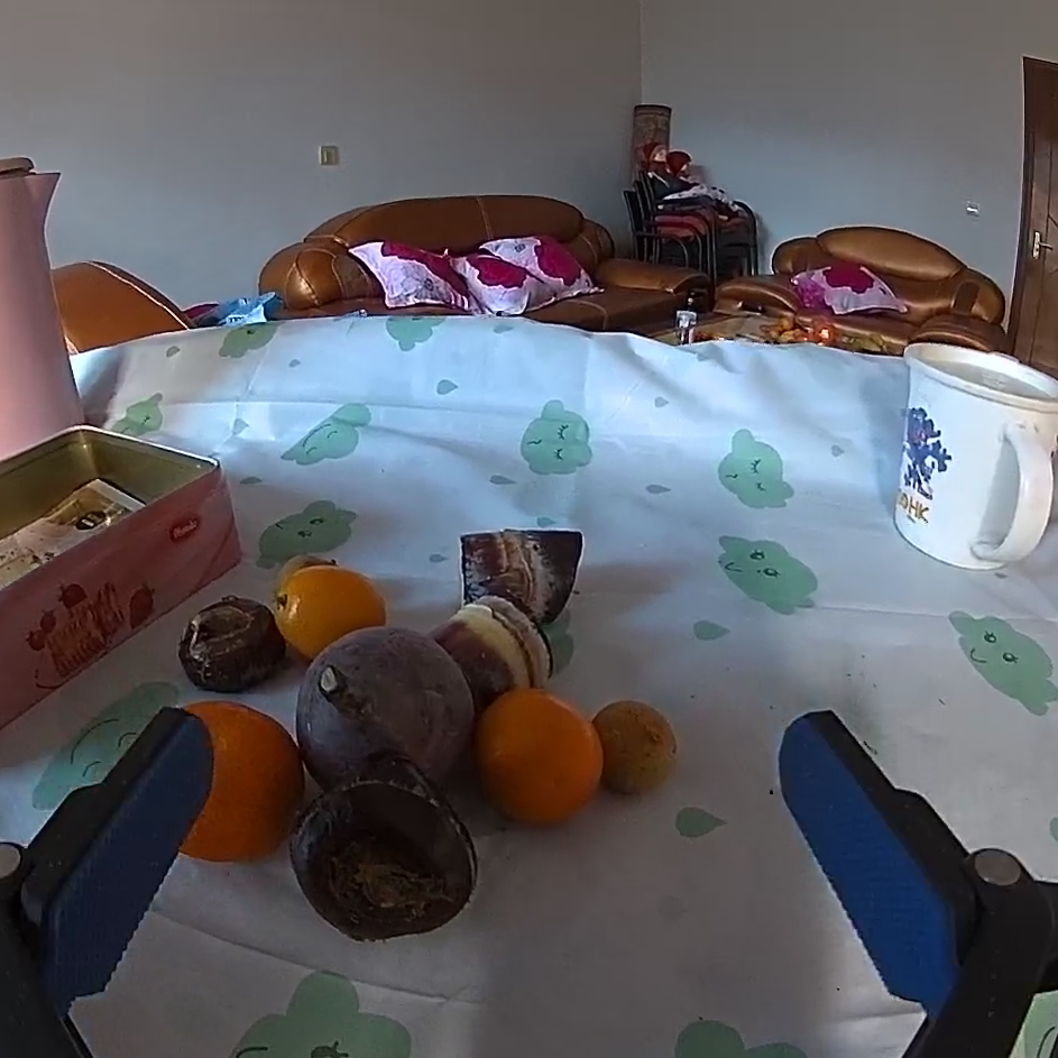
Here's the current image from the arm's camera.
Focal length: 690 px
Can the hand, opened 0.08 meters, get around the large orange at (539, 754)? Reply YES or NO.

YES

If I drew a straight line from the white mug at (981, 420) to the smaller orange at (320, 603), how long would it be?

0.294 meters

I'm trying to tell which is farther from the camera, the small yellow-brown fruit at (638, 738) or the white mug at (981, 420).

the white mug

closest to cam between the smaller orange at (320, 603) and the large orange at (539, 754)?

the large orange

